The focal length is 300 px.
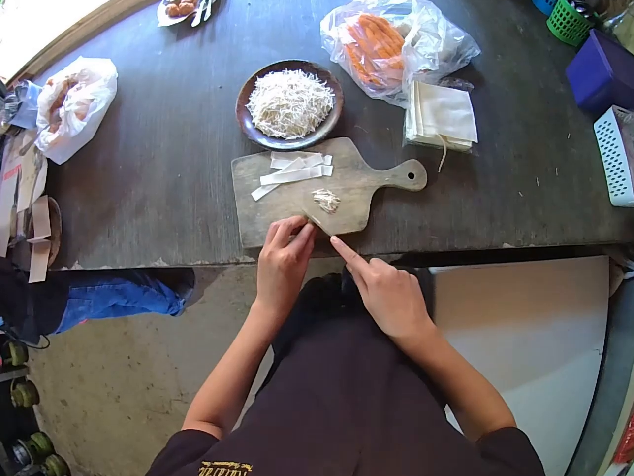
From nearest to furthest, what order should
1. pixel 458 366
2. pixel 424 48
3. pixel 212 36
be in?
pixel 458 366 → pixel 424 48 → pixel 212 36

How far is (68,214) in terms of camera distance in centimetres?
57.4

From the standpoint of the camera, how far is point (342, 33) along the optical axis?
18.19 inches

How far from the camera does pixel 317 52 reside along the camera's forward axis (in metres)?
0.517

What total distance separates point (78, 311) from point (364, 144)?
1040 mm

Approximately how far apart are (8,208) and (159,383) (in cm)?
135.8

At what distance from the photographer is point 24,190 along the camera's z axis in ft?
1.959

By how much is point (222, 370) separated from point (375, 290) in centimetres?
25.0

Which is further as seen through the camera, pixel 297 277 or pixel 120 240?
pixel 120 240

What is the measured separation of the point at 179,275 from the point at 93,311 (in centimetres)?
60.6

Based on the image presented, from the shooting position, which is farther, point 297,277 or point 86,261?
point 86,261

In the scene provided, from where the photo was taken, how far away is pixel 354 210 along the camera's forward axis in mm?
476

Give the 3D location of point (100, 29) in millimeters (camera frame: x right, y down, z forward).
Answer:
(-661, -717, 622)

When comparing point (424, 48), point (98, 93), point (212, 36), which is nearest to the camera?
point (424, 48)

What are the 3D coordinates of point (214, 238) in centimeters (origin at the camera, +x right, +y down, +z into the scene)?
(-18.2, -0.1, 51.7)

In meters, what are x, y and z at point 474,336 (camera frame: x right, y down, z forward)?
(0.329, 0.188, 0.534)

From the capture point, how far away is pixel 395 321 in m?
0.365

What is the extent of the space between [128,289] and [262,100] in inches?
40.70

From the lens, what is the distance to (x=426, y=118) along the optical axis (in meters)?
0.442

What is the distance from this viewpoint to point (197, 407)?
38.3 centimetres

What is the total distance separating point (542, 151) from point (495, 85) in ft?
0.509

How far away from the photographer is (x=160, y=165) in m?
0.542
